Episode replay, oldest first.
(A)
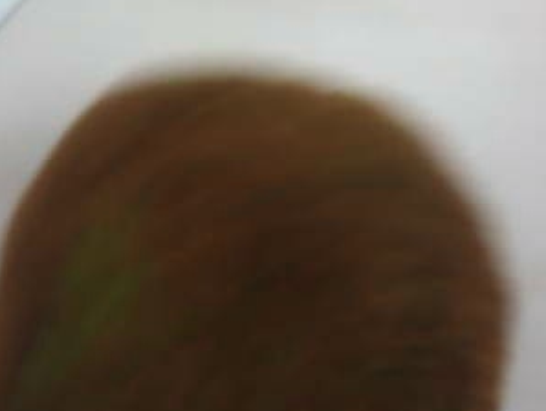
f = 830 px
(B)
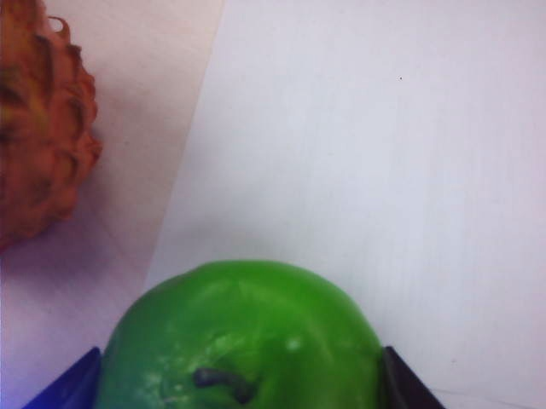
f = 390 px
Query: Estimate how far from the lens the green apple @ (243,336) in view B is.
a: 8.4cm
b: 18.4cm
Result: a
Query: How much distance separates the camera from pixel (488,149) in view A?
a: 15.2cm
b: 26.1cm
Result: a
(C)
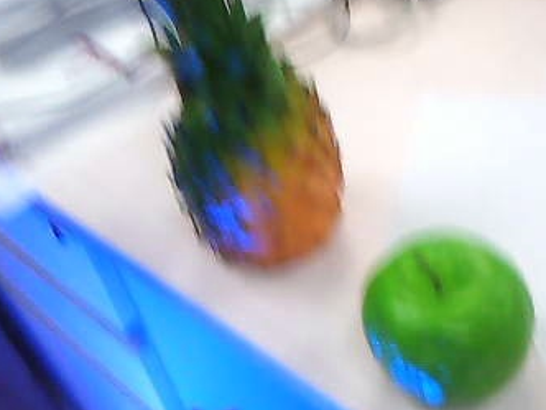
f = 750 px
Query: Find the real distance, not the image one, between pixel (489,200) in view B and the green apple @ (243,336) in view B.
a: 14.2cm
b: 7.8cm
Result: a
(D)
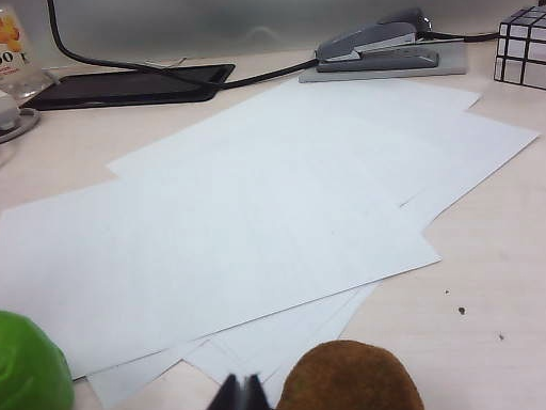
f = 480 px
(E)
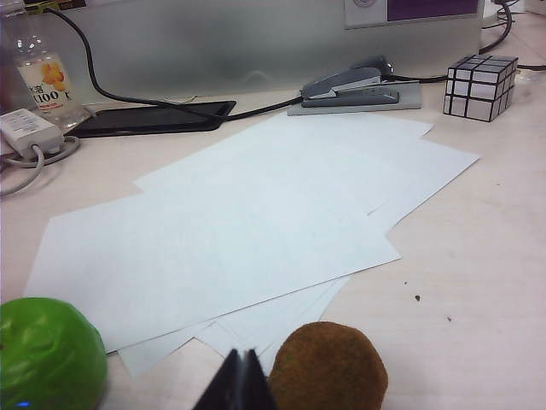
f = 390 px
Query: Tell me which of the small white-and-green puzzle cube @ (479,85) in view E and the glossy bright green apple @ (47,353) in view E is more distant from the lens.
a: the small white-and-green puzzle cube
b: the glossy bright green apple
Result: a
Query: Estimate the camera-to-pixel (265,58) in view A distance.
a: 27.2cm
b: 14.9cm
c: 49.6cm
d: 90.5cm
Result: b
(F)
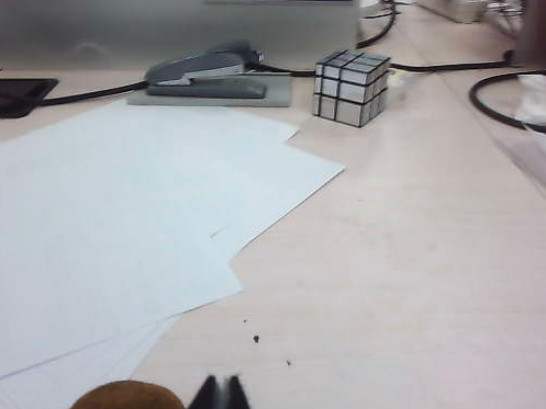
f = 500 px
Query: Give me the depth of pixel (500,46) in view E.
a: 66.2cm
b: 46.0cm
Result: a
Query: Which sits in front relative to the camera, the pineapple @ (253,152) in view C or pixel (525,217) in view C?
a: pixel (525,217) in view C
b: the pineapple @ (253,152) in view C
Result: b
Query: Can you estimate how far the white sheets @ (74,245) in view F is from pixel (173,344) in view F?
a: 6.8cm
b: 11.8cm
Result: b
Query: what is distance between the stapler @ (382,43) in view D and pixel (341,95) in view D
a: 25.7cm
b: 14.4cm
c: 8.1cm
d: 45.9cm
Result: c
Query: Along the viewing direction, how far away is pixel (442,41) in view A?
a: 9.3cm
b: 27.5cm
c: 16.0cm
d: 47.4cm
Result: c
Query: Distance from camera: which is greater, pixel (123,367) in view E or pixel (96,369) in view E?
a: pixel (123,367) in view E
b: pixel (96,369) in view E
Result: a
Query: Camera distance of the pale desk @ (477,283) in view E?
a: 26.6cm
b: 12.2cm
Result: a
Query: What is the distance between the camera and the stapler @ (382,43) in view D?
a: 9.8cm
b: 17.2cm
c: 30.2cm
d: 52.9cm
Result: d
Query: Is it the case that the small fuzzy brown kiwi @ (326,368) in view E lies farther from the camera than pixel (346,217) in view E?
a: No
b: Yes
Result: a
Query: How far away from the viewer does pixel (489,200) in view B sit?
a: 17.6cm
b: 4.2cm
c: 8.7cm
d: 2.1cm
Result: a
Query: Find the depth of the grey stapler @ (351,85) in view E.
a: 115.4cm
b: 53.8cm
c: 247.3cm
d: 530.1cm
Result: b
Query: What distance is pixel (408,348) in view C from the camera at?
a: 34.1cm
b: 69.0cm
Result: a
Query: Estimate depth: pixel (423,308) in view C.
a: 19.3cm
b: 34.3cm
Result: b
